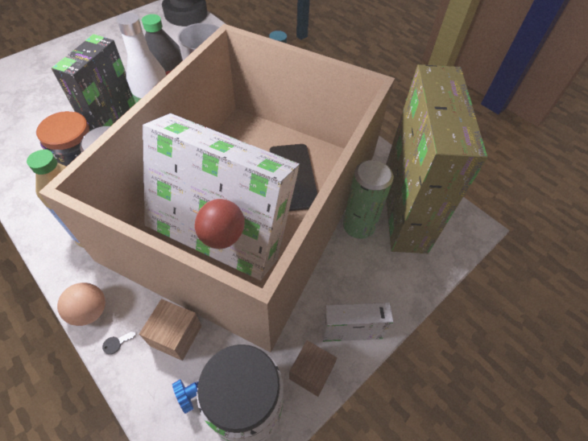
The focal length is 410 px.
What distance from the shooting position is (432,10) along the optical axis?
2506 millimetres

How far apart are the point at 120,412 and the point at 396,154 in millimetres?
519

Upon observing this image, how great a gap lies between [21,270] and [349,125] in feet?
4.462

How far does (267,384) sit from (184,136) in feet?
1.037

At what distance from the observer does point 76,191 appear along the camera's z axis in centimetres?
50.5

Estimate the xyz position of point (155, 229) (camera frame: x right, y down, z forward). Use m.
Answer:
(-0.210, 0.014, 0.615)

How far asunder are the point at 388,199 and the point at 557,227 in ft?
4.323

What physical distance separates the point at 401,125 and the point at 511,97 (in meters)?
1.655

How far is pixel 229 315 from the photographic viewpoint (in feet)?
1.630

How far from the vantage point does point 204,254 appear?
619mm

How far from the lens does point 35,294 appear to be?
141.4 centimetres

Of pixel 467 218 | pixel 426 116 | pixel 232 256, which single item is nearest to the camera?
pixel 426 116

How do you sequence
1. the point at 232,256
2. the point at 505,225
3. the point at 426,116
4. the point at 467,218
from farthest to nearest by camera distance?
the point at 505,225 > the point at 467,218 > the point at 232,256 > the point at 426,116

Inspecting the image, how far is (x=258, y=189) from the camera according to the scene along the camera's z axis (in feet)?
1.632

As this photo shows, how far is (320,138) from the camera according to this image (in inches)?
29.79

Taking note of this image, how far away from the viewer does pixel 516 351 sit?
1.346 metres

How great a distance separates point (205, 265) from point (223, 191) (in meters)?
0.131

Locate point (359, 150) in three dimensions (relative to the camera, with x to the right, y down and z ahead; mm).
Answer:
(92, -98, 564)

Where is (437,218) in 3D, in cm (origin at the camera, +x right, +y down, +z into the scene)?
(19.6, -0.3, 55.1)

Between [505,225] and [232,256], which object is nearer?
[232,256]

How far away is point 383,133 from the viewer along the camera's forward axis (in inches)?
74.60
